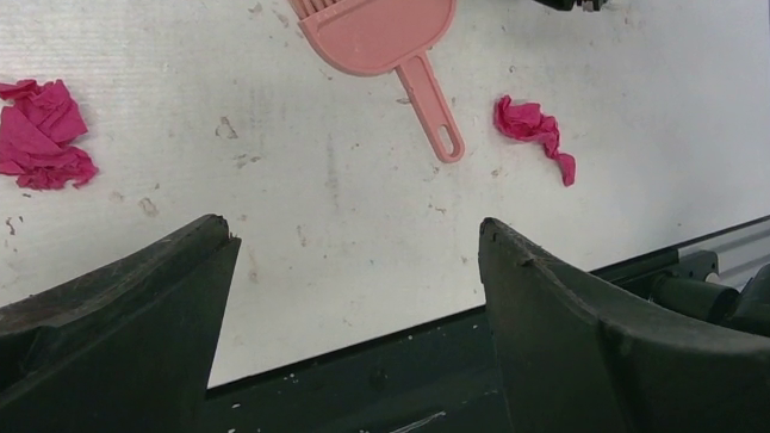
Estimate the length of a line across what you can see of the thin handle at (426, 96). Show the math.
Real size ≈ 8.1 cm
Endpoints: (409, 57), (455, 161)
Size in the image = √((455 - 409)² + (161 - 57)²) = 114 px
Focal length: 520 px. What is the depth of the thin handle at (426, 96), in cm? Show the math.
Distance from the camera = focal length × real size / size in the image = 520 × 8.1 / 114 = 36.9 cm
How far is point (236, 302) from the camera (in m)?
0.30
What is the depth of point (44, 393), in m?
0.07
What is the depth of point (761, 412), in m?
0.04
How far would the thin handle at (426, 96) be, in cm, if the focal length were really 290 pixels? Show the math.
Distance from the camera = focal length × real size / size in the image = 290 × 8.1 / 114 = 20.6 cm
